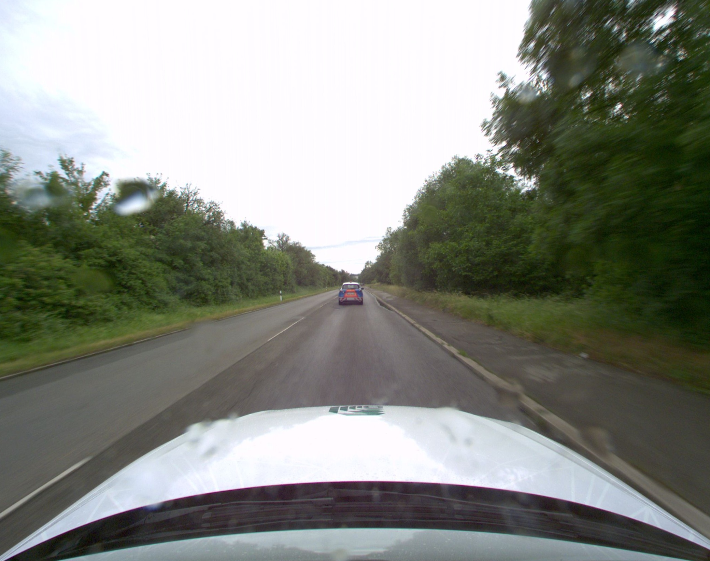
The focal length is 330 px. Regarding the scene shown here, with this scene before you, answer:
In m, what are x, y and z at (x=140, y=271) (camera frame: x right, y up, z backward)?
(-11.64, 0.50, -17.80)

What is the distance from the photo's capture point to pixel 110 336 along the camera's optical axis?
37.1ft

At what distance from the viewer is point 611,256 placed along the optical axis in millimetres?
4514

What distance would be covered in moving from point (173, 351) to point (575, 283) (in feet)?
48.3

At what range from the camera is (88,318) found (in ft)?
41.7

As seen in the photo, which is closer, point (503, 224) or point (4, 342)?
point (4, 342)

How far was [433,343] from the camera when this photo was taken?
7921 millimetres

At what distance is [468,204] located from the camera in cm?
1807

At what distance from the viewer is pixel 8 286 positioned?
10.5 m

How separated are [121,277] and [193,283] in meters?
6.54

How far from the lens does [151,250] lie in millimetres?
21663

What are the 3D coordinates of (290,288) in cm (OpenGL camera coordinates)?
(-1052, -126, -5323)

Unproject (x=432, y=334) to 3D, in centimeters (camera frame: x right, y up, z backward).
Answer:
(205, -143, -884)

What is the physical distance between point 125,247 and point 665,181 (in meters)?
20.5

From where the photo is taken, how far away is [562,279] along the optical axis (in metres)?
14.6

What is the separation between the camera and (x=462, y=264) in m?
15.9

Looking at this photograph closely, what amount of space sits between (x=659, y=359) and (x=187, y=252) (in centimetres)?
2536

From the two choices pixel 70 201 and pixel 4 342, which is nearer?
pixel 4 342

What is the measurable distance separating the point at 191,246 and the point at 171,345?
56.0 ft

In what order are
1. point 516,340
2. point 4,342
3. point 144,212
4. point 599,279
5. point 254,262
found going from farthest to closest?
point 254,262 > point 144,212 > point 599,279 > point 4,342 > point 516,340

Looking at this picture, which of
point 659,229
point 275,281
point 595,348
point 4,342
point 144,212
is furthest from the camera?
point 275,281

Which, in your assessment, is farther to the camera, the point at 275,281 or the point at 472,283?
the point at 275,281

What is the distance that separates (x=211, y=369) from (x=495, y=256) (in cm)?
1216
